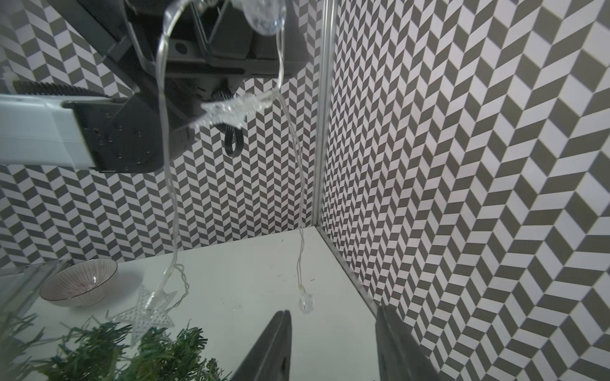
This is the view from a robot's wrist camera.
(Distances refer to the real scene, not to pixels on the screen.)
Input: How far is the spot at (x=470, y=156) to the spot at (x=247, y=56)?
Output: ~29.3 cm
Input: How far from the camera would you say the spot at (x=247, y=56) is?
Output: ~13.7 cm
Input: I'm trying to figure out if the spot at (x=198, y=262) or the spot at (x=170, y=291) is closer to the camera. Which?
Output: the spot at (x=170, y=291)
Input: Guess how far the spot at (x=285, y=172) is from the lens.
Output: ~73.3 cm
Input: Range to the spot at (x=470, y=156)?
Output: ~28.6 cm
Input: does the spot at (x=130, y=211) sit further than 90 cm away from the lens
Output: no
